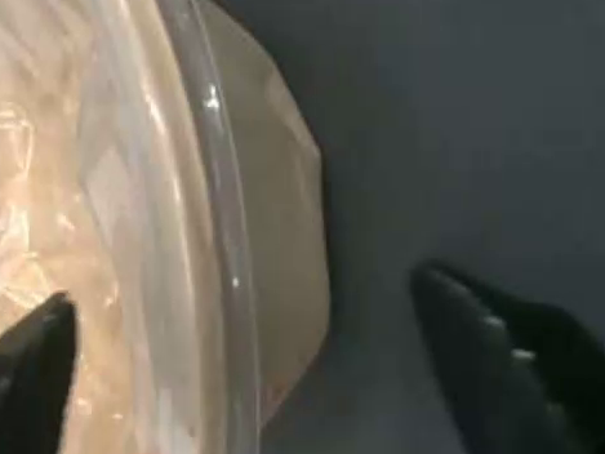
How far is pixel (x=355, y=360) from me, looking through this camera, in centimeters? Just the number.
16.7
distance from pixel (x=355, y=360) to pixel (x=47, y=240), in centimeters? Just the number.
11.3
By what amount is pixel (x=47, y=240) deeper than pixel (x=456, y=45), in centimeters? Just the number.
7.9
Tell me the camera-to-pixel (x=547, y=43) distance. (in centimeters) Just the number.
11.6
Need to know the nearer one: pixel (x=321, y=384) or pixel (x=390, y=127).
pixel (x=390, y=127)
